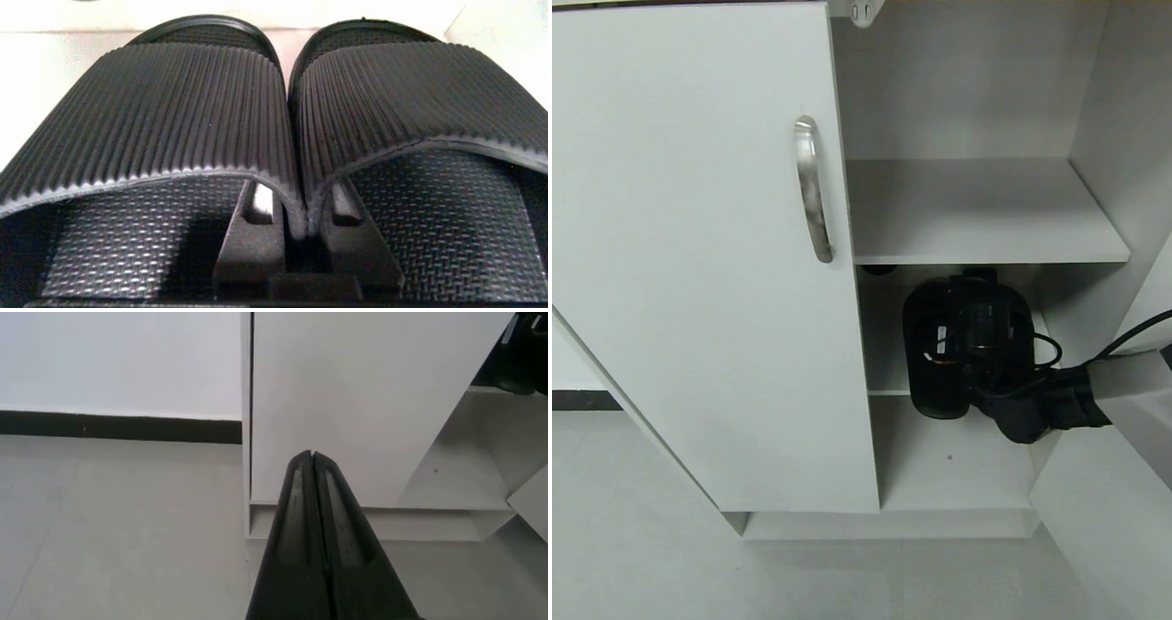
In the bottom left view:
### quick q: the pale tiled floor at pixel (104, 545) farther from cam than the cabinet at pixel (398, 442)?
yes

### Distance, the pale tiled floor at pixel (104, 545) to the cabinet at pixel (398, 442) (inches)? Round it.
18 inches

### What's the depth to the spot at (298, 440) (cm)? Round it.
37 centimeters

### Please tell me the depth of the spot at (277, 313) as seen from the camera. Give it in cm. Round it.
27 centimeters

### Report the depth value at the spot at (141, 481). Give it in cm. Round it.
61 centimeters

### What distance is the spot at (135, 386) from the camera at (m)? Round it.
0.59 meters

